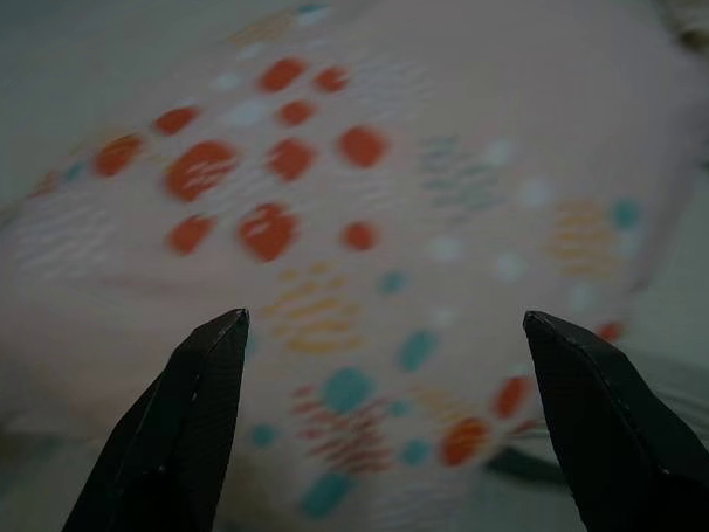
### So is the spot at pixel x=467, y=106 further from the camera than 400 millimetres, would you say? (Y/N)
N

### Tell me the distance from the viewpoint to the spot at pixel x=235, y=320.
about 105 millimetres

### The spot at pixel x=312, y=336 is it farther from camera than the spot at pixel x=170, y=451? (Y/N)
Y

### The spot at pixel x=523, y=172 is how far from the camera?
about 325 millimetres

### The spot at pixel x=327, y=494 is how far from the camera?
about 302 millimetres

### what is distance of the spot at pixel x=468, y=195 to the camera
about 312 millimetres

### how far is the spot at pixel x=312, y=336 from the spot at pixel x=235, y=320 in real life
about 185 millimetres

